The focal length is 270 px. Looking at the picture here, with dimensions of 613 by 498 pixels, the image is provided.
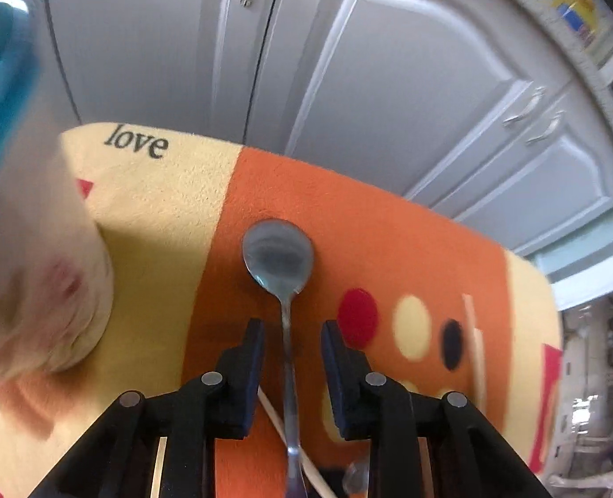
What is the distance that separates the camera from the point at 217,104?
434mm

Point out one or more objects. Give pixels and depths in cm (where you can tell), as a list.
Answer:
- metal spoon [278,258]: 14.5 cm
- cup [29,285]

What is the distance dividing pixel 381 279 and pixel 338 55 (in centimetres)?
34.1

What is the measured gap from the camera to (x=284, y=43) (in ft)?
1.03

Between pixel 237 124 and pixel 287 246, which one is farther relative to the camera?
pixel 237 124

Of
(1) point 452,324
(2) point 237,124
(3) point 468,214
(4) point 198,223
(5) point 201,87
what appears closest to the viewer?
(4) point 198,223

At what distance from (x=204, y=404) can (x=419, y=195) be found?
1.989 feet

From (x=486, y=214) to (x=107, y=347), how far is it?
0.73 meters

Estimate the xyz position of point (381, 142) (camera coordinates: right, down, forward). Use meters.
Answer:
(0.140, -0.197, 0.465)

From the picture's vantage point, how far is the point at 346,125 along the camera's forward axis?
17.56 inches

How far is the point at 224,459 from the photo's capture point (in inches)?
3.98

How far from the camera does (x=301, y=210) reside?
16.9cm

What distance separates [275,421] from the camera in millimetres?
115

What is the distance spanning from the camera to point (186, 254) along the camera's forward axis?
13.7 centimetres

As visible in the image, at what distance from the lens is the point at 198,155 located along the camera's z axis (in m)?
0.16

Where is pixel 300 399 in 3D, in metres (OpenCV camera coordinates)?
(-0.002, 0.077, 0.125)

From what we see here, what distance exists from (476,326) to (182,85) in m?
0.55

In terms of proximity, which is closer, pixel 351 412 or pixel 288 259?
pixel 351 412
